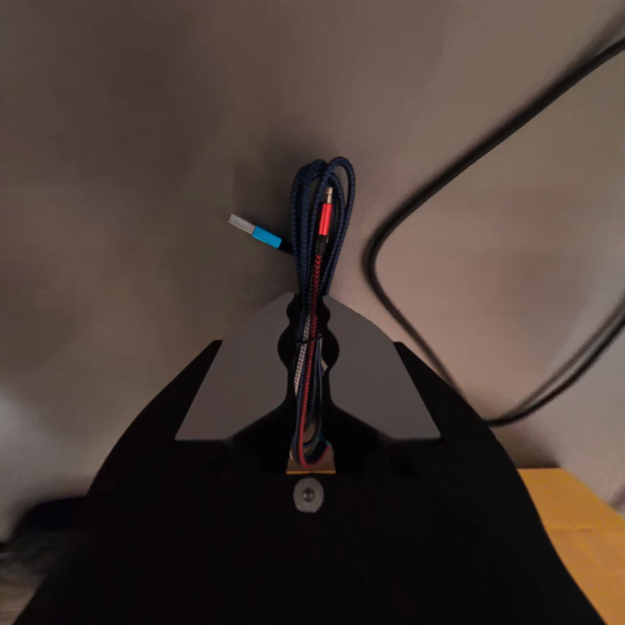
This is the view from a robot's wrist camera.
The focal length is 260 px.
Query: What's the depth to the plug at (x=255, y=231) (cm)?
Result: 13.3
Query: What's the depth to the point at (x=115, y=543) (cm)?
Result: 4.4
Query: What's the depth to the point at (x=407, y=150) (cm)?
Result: 13.1
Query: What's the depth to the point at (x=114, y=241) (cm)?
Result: 13.7
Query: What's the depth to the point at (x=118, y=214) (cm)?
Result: 13.2
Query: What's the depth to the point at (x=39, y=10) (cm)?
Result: 10.2
